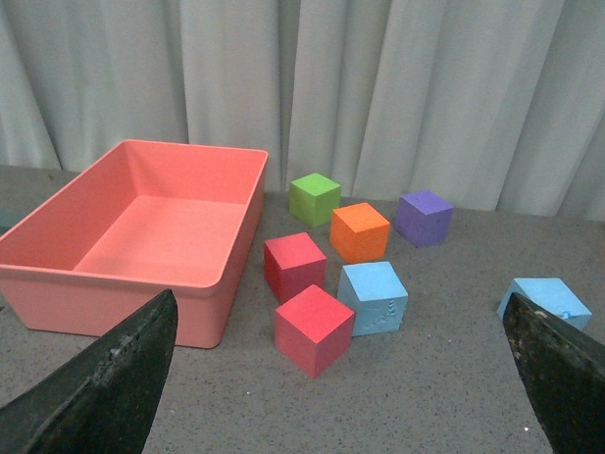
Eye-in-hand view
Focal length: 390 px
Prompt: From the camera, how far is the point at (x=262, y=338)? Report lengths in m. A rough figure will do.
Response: 0.44

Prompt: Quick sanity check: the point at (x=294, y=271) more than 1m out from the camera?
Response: No.

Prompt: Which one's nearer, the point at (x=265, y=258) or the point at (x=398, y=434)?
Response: point at (x=398, y=434)

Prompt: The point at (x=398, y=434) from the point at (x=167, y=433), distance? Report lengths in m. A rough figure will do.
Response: 0.21

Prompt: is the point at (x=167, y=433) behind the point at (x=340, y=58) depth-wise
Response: No.

